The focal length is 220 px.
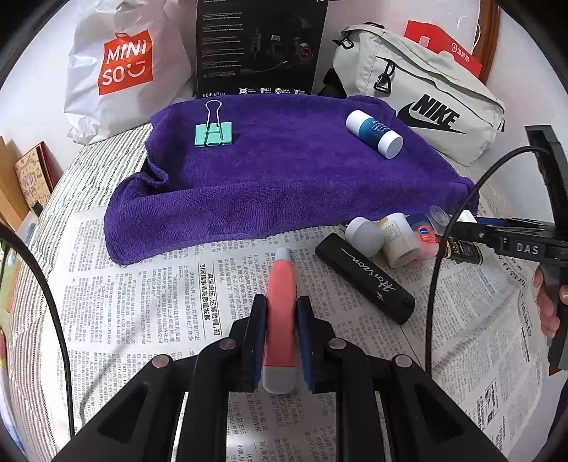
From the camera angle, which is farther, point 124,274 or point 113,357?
point 124,274

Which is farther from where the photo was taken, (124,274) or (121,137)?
(121,137)

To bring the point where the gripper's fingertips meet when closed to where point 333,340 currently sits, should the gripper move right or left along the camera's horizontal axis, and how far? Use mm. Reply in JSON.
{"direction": "right", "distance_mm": 21}

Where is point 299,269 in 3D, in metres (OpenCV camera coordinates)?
(0.012, 0.015, 0.144)

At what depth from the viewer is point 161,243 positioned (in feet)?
0.440

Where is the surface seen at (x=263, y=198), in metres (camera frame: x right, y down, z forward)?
(-0.011, -0.030, 0.134)

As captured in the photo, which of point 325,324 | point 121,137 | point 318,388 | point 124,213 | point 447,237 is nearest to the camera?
point 318,388

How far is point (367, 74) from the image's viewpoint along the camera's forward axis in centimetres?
26.2

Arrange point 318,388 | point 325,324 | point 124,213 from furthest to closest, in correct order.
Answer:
point 124,213, point 325,324, point 318,388

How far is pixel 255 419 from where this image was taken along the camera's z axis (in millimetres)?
86

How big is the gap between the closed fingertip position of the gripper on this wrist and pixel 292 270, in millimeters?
22

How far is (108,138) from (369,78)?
17.64 inches

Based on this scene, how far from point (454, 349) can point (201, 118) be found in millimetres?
355

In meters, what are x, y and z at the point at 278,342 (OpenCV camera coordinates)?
(-0.001, 0.047, 0.101)

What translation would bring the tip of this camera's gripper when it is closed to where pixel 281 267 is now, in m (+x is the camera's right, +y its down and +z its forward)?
(0.001, -0.022, 0.001)

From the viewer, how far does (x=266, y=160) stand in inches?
7.99

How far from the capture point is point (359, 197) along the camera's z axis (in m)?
0.151

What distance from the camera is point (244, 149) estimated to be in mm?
213

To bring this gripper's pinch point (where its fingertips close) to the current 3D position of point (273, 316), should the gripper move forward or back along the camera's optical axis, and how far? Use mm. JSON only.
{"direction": "back", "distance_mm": 21}

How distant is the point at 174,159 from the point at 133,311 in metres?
0.146

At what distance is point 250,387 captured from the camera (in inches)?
2.46

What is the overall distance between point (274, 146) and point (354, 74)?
25.8 centimetres

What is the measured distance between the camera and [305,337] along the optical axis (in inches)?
3.29

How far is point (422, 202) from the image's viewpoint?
0.560 ft

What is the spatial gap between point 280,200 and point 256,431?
13.7cm

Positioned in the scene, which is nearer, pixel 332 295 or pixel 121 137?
pixel 332 295

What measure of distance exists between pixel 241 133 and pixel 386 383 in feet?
0.873
